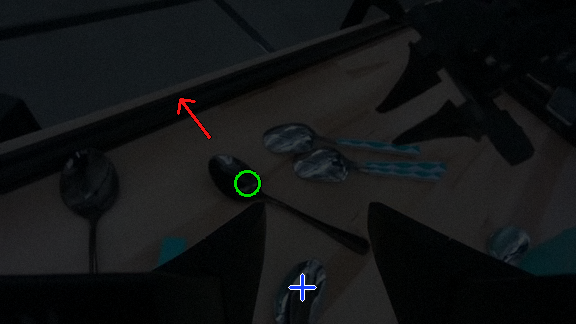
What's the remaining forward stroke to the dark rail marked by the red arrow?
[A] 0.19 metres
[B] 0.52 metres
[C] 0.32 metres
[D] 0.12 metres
A
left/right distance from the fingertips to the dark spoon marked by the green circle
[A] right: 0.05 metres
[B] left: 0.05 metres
B
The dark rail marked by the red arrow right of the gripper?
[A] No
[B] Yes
A
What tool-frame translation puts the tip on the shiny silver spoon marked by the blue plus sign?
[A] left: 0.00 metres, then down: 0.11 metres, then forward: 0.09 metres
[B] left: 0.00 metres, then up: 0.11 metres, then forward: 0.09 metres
A
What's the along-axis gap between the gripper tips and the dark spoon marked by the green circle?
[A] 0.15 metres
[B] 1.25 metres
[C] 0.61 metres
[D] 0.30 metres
A
